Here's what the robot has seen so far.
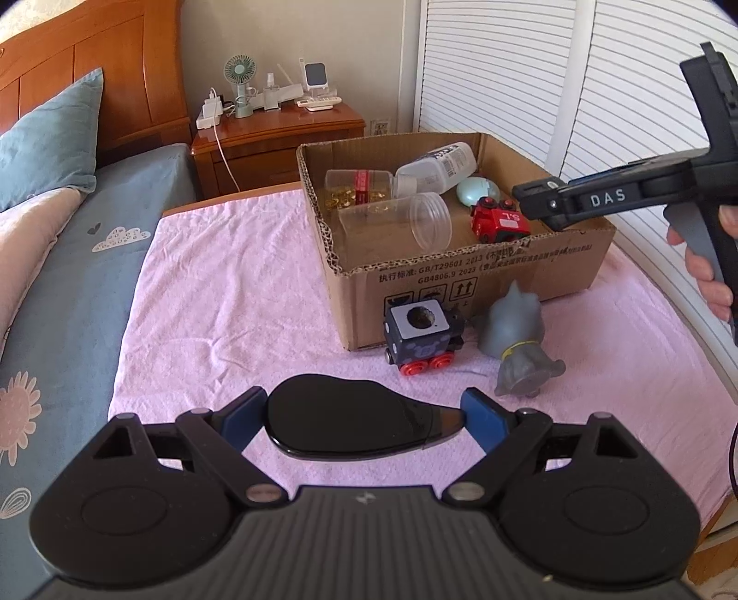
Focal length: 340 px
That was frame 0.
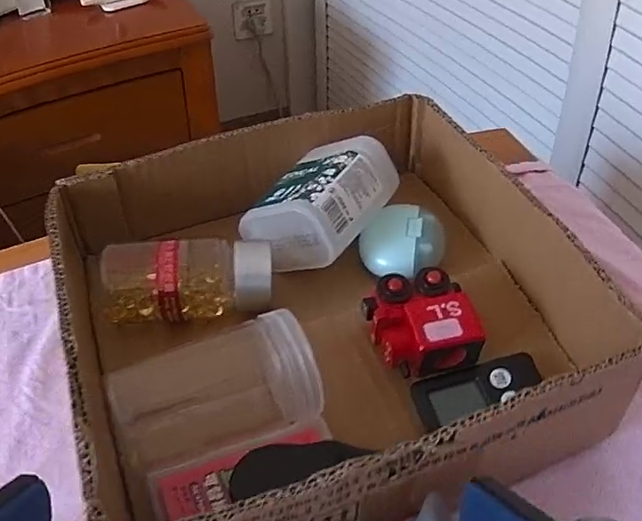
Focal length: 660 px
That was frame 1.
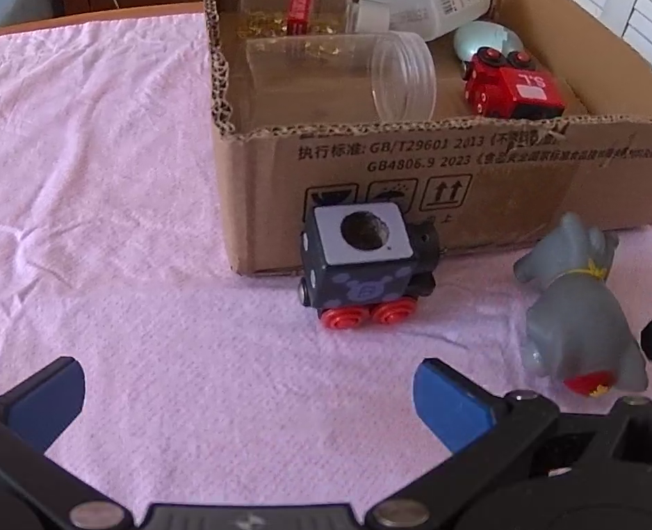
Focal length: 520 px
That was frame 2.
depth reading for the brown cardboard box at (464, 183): 7.8 in
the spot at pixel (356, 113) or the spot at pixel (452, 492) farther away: the spot at pixel (356, 113)
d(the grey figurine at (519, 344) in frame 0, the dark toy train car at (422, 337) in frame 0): 2.6 in
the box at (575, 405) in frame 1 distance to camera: 10.4 in
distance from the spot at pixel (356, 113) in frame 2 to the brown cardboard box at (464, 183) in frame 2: 2.9 in
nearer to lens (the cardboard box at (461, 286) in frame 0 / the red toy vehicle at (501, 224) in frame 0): the cardboard box
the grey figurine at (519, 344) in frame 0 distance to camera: 8.1 in
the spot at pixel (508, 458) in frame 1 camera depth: 10.7 in
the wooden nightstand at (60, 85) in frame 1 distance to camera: 32.7 in
